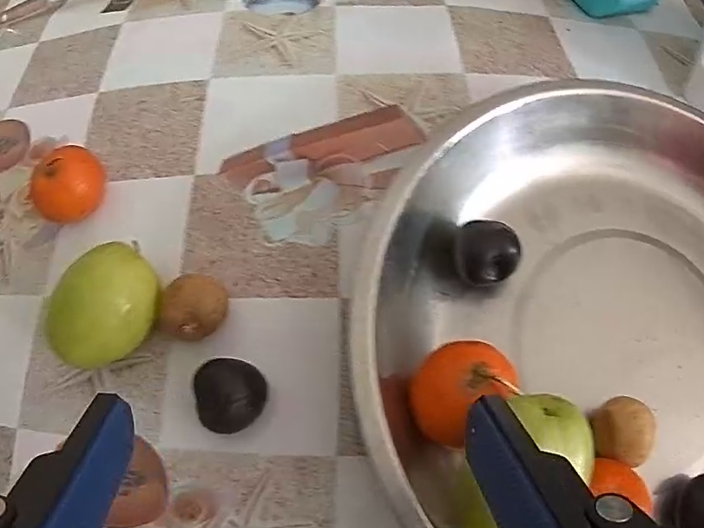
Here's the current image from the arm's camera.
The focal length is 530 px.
<question>Which side should I shove the green apple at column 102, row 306 from, right or left, so it slides out of the frame across the closer side edge?</question>
<answer>right</answer>
<question>To blur out the green apple for privacy, which half of the image should I blur, left or right?</question>
<answer>left</answer>
